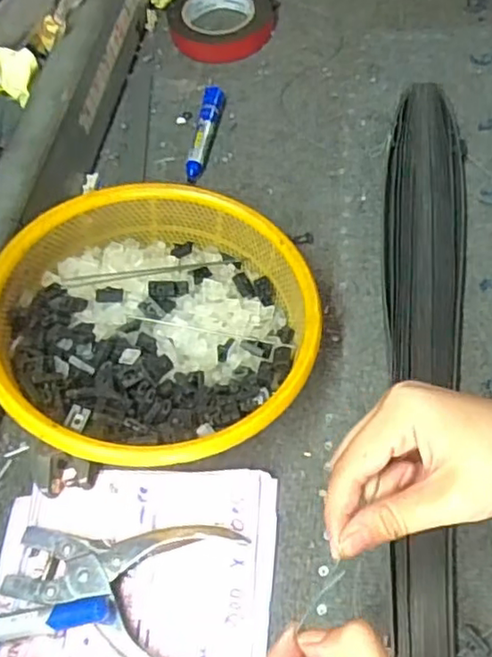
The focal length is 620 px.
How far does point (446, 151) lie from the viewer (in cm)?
60.4

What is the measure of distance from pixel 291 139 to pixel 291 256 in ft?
0.704

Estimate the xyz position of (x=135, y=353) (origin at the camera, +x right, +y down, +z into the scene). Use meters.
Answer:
(-0.079, 0.018, 0.465)

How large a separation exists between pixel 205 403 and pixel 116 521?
11.2 cm

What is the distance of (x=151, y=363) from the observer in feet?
1.515

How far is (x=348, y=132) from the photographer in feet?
2.116

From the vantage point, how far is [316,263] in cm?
56.4

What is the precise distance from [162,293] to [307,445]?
0.543 feet

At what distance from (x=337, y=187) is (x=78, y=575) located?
1.330ft

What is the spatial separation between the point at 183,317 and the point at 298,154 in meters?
0.243

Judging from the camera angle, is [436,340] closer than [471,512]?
No

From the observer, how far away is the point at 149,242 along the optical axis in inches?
21.82

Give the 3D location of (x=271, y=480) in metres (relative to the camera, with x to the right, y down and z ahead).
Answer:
(0.020, 0.112, 0.464)

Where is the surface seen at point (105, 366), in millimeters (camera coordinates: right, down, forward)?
(-97, 27, 452)

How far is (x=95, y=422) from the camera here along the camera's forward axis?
422 millimetres

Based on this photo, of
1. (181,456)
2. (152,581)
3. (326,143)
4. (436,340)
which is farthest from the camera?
(326,143)

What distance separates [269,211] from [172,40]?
11.65 inches

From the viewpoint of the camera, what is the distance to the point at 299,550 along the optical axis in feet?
1.463

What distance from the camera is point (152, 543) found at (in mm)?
441

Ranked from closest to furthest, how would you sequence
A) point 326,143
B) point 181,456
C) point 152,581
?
point 181,456
point 152,581
point 326,143

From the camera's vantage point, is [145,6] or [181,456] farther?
[145,6]

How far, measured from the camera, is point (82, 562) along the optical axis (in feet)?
1.452

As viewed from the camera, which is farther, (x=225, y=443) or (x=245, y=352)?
(x=245, y=352)
